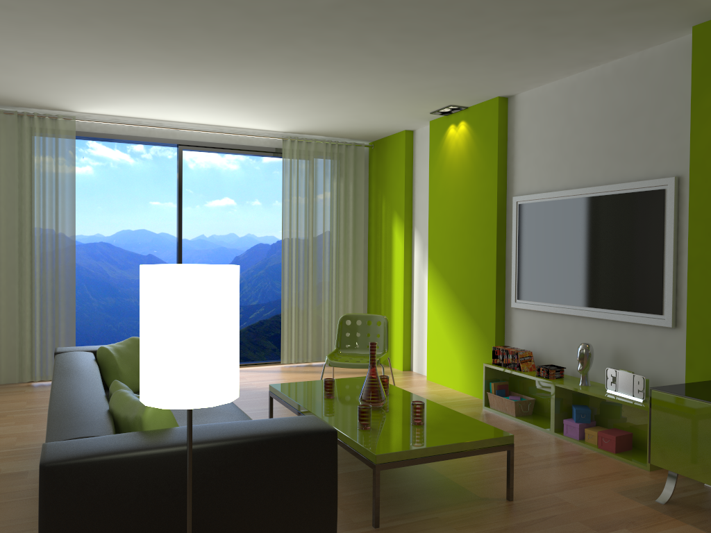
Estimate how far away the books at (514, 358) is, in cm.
495.6
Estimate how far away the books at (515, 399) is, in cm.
492.0
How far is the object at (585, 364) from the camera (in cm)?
430.7
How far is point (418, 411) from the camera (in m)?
3.363
